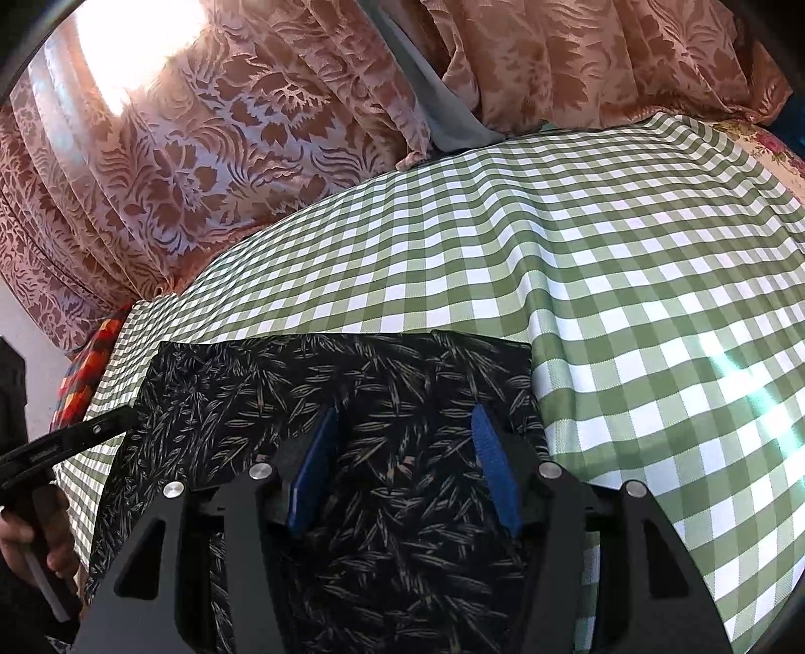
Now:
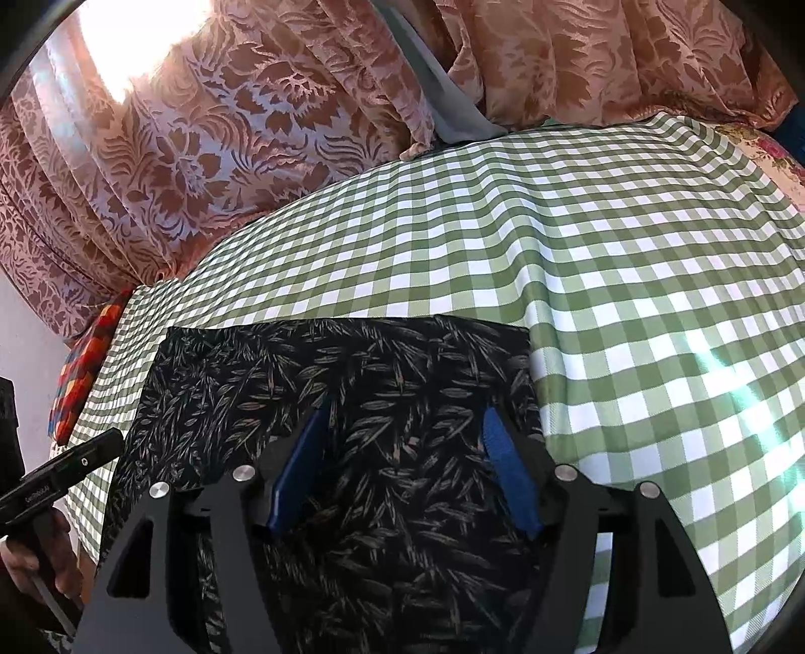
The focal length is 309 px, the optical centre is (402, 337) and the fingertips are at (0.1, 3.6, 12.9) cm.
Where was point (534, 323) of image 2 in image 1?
[537, 334]
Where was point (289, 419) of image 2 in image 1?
[279, 438]
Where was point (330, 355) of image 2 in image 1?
[322, 373]
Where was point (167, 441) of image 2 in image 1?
[156, 457]
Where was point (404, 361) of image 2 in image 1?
[400, 381]
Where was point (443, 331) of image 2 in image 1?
[440, 348]
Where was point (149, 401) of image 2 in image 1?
[140, 417]
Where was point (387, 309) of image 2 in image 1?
[382, 322]
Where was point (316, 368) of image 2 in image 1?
[307, 387]
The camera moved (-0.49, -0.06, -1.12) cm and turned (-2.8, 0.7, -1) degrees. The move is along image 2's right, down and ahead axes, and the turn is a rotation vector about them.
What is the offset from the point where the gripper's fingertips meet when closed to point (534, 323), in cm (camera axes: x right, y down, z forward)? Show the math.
In image 1: (537, 334)
Lens distortion: small
Corrected for the turn = (537, 334) rotated by (2.8, -0.7, 1) degrees = (533, 321)
Parallax in y = 321 - 323 = -2 px, too small to triangulate
Estimated depth ≈ 15.2 cm
Right of the camera ≈ 7.0 cm
Down from the camera ≈ -0.7 cm
Offset = (right, down, depth) - fingertips = (7.0, -0.7, 15.2) - (0.1, 3.6, 12.9) = (6.9, -4.3, 2.3) cm
Between the fingers? no
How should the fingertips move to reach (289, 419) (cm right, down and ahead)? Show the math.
In image 1: (279, 438)
Lens distortion: too large to triangulate
Estimated depth ≈ 14.4 cm
Right of the camera ≈ -5.6 cm
Down from the camera ≈ 4.1 cm
Offset = (right, down, depth) - fingertips = (-5.6, 4.1, 14.4) - (0.1, 3.6, 12.9) = (-5.7, 0.5, 1.5) cm
Between the fingers? no
